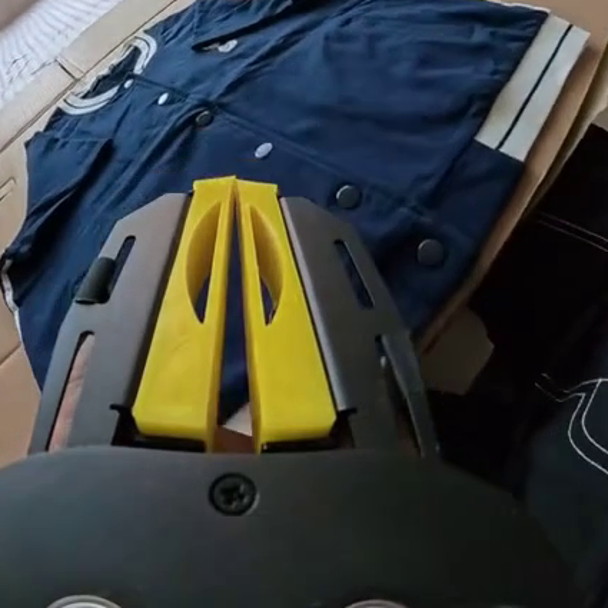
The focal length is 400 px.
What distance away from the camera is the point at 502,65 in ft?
1.233

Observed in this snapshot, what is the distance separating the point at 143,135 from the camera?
1.724 feet

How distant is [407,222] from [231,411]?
21.1 cm

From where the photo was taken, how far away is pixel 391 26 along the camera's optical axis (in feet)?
1.495

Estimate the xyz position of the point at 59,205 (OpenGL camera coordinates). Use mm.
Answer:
(-359, 131, -508)

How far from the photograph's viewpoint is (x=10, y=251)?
47.6 centimetres

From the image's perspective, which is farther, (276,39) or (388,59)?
(276,39)

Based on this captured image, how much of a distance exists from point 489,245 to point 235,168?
0.279 meters

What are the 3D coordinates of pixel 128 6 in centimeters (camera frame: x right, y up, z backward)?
(-49.8, 85.4, -87.4)

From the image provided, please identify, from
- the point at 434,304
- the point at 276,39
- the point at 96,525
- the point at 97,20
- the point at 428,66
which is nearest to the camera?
the point at 96,525

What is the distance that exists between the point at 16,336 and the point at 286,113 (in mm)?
457

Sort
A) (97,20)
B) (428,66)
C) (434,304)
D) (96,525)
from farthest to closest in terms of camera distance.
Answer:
(97,20)
(428,66)
(434,304)
(96,525)

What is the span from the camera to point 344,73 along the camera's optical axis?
446mm

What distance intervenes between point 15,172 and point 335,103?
26.50 inches

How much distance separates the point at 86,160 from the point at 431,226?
0.523 meters

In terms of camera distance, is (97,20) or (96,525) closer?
(96,525)

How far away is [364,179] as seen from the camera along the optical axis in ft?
1.211

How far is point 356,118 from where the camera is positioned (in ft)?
1.355

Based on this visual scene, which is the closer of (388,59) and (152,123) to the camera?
(388,59)

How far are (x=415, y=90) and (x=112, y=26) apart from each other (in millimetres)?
949

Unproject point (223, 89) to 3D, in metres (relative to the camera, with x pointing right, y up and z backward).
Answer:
(-0.107, 0.298, -0.501)

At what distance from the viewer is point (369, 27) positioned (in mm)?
466

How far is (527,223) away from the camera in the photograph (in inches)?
14.47
